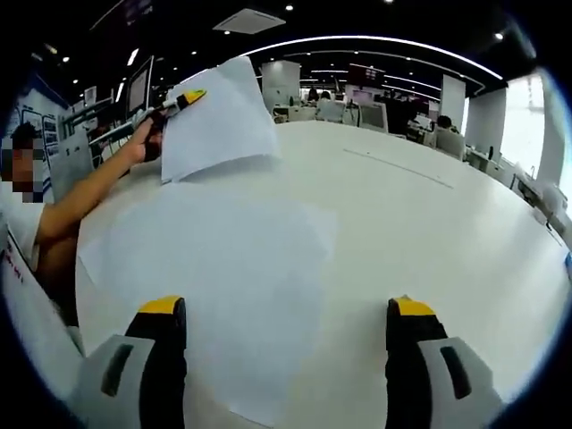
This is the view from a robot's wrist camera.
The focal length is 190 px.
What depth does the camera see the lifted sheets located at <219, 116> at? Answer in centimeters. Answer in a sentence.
The camera is separated from the lifted sheets located at <219, 116> by 30.0cm.
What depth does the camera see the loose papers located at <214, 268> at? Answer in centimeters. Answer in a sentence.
The camera is separated from the loose papers located at <214, 268> by 14.0cm.
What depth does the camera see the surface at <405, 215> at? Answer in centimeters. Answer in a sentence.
The camera is separated from the surface at <405, 215> by 20.2cm.
